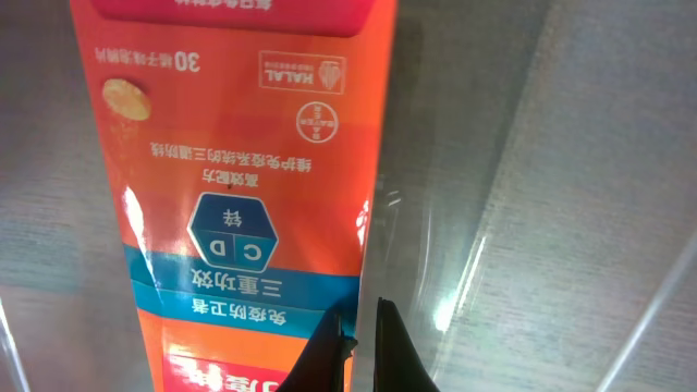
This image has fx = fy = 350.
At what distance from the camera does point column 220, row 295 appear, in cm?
The depth is 9.9 centimeters.

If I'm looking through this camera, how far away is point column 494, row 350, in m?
Estimated at 0.152 meters.

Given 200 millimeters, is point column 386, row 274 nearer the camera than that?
yes

